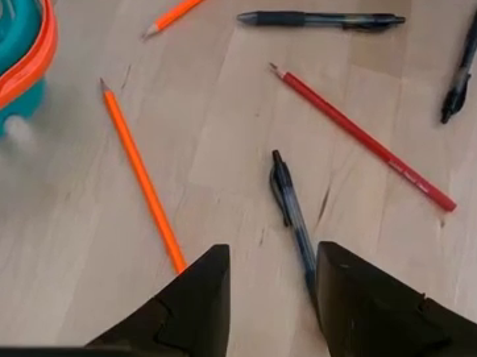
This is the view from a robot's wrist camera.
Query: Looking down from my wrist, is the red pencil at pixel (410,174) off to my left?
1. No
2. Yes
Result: 1.
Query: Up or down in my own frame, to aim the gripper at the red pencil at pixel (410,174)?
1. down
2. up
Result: 1.
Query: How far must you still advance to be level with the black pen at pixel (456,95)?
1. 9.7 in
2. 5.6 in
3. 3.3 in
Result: 1.
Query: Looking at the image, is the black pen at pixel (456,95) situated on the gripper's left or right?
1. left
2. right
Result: 2.
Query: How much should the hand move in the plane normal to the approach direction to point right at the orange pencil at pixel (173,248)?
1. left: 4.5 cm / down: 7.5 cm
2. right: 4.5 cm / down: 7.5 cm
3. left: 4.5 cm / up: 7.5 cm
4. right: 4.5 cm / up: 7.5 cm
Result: 1.
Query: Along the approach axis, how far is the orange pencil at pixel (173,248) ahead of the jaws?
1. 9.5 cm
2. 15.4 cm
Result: 2.
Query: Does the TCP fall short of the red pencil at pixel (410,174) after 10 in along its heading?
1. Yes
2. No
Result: 2.
